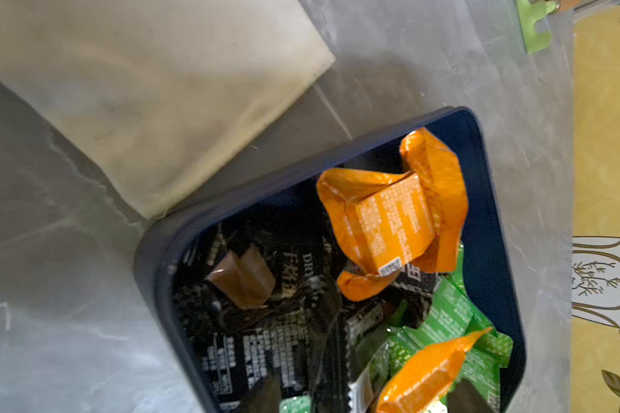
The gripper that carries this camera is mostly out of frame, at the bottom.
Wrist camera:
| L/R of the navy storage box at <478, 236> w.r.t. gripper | Right. |
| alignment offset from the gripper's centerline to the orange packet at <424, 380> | Right 0.031 m, down 0.044 m. |
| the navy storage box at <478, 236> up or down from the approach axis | Down. |
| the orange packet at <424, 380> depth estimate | 0.150 m. |
